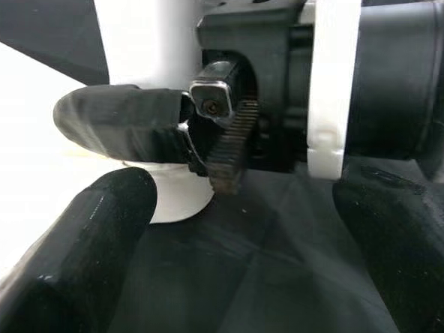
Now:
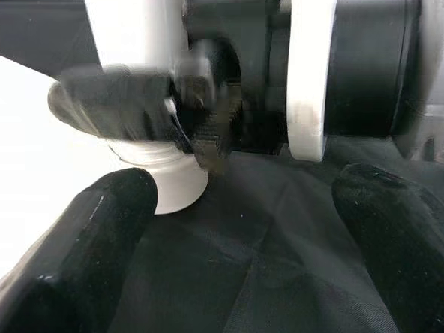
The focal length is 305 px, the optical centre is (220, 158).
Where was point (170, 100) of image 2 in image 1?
moved
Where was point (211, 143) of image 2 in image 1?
moved
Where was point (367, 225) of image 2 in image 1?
on the gripper
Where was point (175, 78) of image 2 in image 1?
moved
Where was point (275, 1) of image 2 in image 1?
moved
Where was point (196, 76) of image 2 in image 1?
moved
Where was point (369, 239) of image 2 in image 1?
on the gripper
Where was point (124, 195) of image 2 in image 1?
on the gripper
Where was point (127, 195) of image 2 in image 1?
on the gripper
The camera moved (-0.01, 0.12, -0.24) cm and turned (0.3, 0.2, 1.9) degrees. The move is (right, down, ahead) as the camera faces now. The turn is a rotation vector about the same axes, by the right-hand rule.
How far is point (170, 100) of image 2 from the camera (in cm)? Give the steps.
Match in image 1: it moved, so can't triangulate
Depth by eye: about 8.4 cm
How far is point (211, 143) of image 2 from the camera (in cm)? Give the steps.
Match in image 1: it moved, so can't triangulate
Depth by eye: about 8.3 cm
